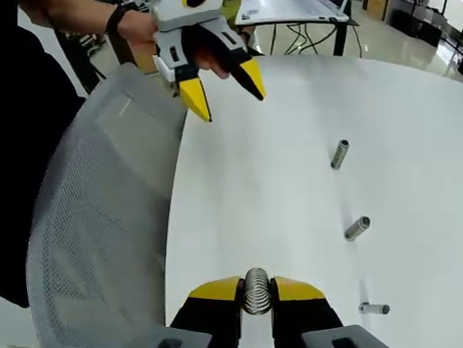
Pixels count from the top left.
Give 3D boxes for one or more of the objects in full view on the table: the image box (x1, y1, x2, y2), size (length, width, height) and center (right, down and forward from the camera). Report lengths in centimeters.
1. metal cylinder: [359, 302, 390, 315]; [1.6, 1.2, 5.8]; [15.7, 15.3, 16.5] cm
2. metal cylinder: [345, 216, 371, 242]; [1.5, 1.3, 5.7]; [15.1, 6.9, 22.1] cm
3. metal cylinder: [331, 139, 349, 169]; [1.8, 1.6, 5.6]; [15.7, -2.7, 28.3] cm

